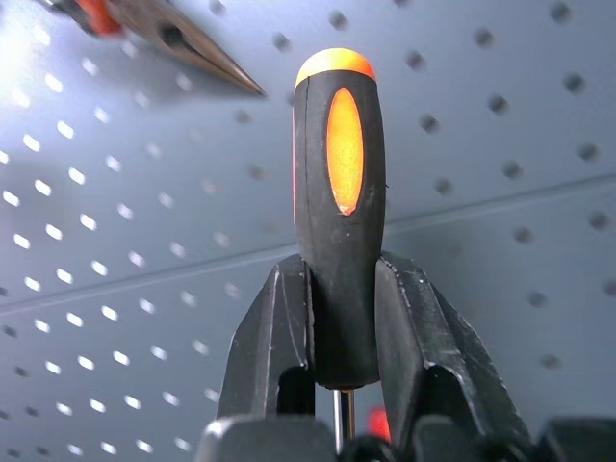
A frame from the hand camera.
Confirm or deny: the screwdriver at 342,192 is wider than 0.03 metres.
Nope.
Quick question, how long is the screwdriver at 342,192?
0.095 metres.
How far does the screwdriver at 342,192 lie from the point of view of this shot?
0.087 metres.
